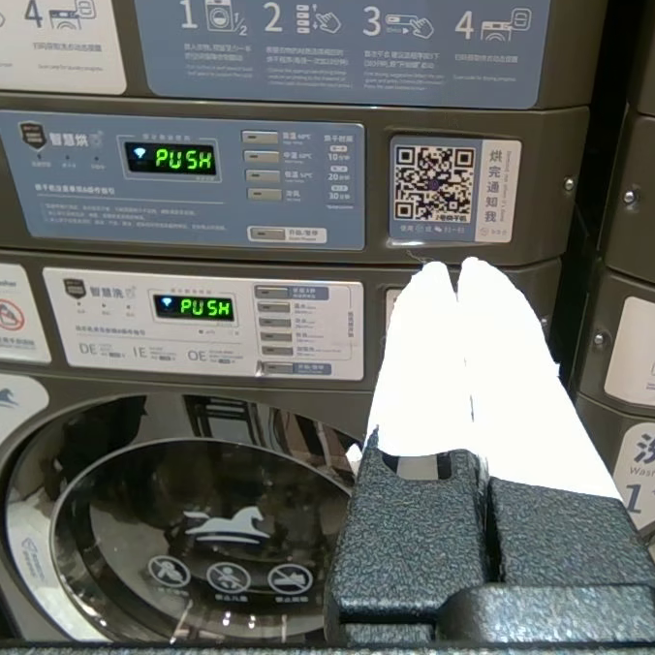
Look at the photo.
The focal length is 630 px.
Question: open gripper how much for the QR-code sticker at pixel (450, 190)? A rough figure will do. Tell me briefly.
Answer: roughly 10 cm

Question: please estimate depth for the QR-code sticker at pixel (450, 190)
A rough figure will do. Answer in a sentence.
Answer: It's roughly 50 cm from the lens.

